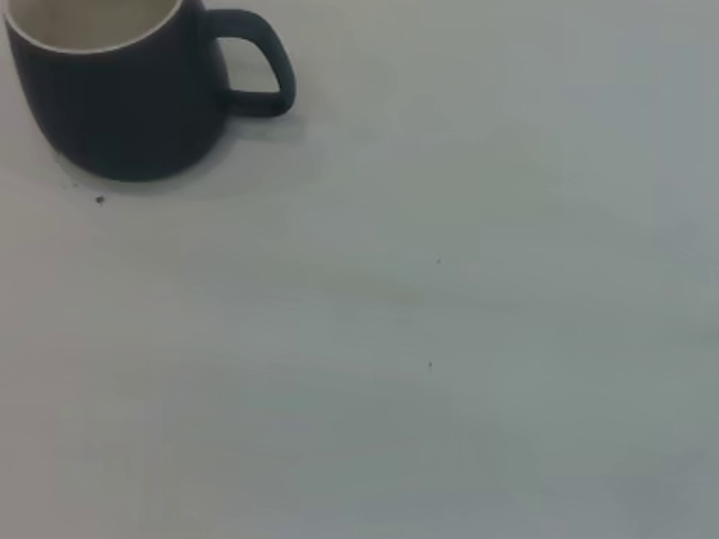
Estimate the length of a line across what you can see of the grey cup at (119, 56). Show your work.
True size ≈ 9.9 cm
Edges: (30, 108), (206, 7)
Size in the image = √((206 − 30)² + (108 − 7)²) = 203 px
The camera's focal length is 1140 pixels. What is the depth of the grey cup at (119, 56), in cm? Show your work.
Distance from the camera = focal length × true size / size in the image = 1140 × 9.9 / 203 = 55.6 cm
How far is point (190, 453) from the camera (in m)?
0.509
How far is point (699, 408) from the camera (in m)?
0.526
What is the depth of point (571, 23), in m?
0.636
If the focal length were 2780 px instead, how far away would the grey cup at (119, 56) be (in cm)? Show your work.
Distance from the camera = focal length × true size / size in the image = 2780 × 9.9 / 203 = 135.6 cm
